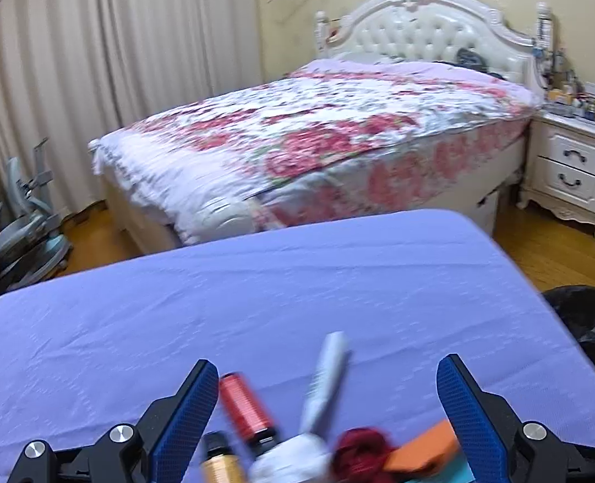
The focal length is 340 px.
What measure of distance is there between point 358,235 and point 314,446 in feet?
0.828

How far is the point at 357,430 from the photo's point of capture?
6.42 inches

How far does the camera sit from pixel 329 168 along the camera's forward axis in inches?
24.69

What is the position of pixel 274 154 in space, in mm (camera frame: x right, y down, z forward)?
(-44, -162, 617)

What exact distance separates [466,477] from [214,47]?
3129mm

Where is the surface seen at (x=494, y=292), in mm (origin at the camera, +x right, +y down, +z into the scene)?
(170, 41, 255)

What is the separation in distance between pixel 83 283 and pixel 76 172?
242.0cm

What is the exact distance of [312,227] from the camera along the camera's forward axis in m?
0.395

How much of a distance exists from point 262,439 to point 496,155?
1.331 meters

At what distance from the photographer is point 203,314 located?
295 mm

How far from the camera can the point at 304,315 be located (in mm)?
274

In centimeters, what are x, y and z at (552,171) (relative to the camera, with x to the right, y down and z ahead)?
(124.4, -38.6, 130.0)

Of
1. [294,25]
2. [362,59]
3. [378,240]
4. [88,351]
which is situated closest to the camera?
[88,351]

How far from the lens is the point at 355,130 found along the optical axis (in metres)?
0.735

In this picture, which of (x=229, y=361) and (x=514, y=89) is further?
(x=514, y=89)

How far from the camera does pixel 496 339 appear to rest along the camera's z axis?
0.702 feet

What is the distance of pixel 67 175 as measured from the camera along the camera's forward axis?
7.075ft

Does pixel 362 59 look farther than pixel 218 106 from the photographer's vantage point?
Yes

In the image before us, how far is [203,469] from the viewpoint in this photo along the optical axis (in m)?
0.155

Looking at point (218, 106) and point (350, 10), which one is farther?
point (350, 10)

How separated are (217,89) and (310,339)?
9.665ft

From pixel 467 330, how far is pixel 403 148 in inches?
23.75

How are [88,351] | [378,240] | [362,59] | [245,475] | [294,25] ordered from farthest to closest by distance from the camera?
[294,25]
[362,59]
[378,240]
[88,351]
[245,475]
